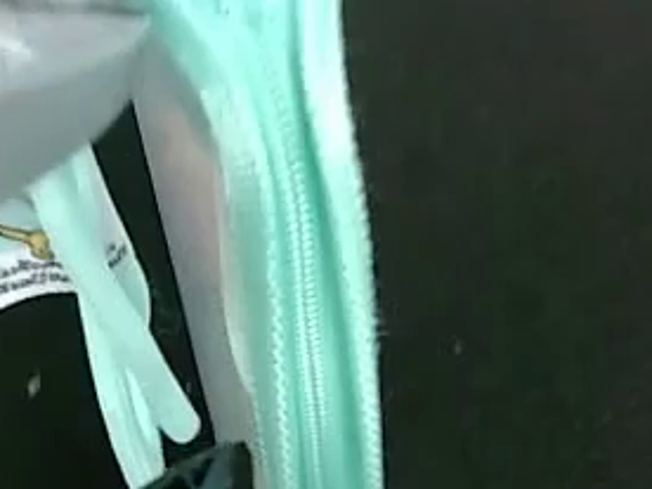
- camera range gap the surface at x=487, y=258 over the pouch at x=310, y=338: 218 millimeters
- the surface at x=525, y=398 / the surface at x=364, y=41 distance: 164 millimeters
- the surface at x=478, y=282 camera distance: 364 millimeters
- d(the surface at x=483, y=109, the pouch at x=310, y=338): 266 millimeters
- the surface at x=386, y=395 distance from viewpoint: 348 millimeters
